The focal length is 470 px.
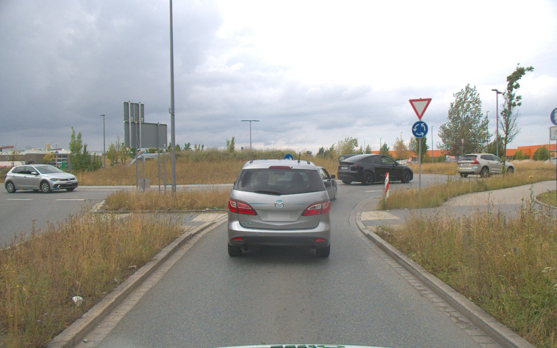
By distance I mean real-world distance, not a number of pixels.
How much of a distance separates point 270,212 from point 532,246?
3.83 metres

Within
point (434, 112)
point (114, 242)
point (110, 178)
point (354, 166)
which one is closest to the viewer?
point (114, 242)

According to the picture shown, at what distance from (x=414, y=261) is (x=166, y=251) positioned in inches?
156

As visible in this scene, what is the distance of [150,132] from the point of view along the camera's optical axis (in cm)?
1731

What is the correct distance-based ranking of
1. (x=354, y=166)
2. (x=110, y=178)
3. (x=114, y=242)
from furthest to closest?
1. (x=110, y=178)
2. (x=354, y=166)
3. (x=114, y=242)

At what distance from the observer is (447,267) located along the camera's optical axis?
21.1 feet

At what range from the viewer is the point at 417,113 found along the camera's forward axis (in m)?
17.1

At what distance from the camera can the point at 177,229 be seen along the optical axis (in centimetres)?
968

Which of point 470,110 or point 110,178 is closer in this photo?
point 110,178

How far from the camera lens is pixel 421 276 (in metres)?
6.54

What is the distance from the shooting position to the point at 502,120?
84.3ft

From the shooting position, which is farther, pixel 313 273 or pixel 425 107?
pixel 425 107

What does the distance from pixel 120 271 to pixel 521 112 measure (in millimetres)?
24653

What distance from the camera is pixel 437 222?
27.1 feet

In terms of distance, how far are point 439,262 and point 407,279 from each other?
1.65ft

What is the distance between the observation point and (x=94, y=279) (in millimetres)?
5067

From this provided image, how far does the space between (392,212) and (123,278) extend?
32.0ft

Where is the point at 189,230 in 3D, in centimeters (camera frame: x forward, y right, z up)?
(1041, -208, -126)

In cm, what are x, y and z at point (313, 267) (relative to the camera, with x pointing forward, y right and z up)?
(721, 47, -141)

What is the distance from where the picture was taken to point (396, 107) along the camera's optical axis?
56.8ft

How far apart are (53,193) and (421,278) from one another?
73.8ft

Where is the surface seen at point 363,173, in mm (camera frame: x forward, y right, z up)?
(24976, 4299, -139)

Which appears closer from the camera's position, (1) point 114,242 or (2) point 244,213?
(1) point 114,242
